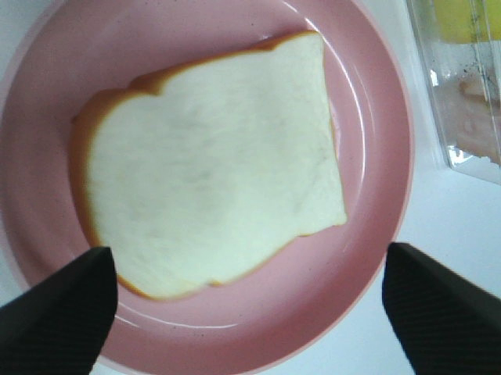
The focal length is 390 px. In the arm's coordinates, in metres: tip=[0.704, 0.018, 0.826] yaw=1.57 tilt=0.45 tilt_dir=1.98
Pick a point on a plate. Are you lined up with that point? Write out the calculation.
Plate: pixel (240, 327)
Going straight down, the gripper lands at: (191, 215)
Gap right in the picture ≈ 0.034 m
Gap up in the picture ≈ -0.076 m
Picture right, in the arm's axes = (cos(yaw), sin(yaw)) = (cos(1.57), sin(1.57)) = (0.001, 1.000)
Picture up, in the arm's axes = (-sin(yaw), cos(yaw)) = (-1.000, 0.001)
Move = gap right × picture right + gap up × picture up = 0.034 × (0.001, 1.000) + (-0.076) × (-1.000, 0.001) = (0.076, 0.034) m
New position = tip + move = (0.704, 0.018) + (0.076, 0.034) = (0.780, 0.052) m
Distance to move = √(0.076² + 0.034²) = 0.083 m
Lined up (within 0.02 m)? 0.083 ≥ 0.02, so no
